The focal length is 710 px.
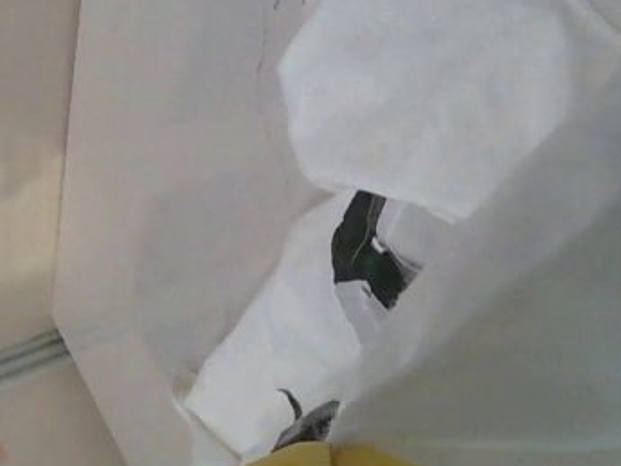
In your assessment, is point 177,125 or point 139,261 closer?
point 177,125

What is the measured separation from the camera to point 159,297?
0.646 meters

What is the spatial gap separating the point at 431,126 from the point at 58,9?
0.426 meters

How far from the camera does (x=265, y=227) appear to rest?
463 mm

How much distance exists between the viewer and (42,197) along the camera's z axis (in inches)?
30.26

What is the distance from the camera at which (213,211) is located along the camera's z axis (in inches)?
20.22

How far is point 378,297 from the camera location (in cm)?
34.9

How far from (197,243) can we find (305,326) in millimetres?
137

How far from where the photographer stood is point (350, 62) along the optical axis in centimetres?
30.5

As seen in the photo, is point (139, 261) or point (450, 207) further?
point (139, 261)

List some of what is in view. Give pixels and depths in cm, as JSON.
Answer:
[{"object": "tag", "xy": [364, 247], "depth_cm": 34.4}]

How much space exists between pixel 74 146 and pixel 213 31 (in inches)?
12.46

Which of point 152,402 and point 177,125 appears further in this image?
point 152,402

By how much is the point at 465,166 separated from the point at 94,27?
0.414 meters

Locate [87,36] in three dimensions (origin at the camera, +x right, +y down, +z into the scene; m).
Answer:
(-0.189, -0.166, 0.601)

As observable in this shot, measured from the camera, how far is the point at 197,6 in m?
0.450

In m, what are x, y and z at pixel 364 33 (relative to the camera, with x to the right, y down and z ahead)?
(0.023, -0.084, 0.296)

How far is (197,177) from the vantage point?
519 mm
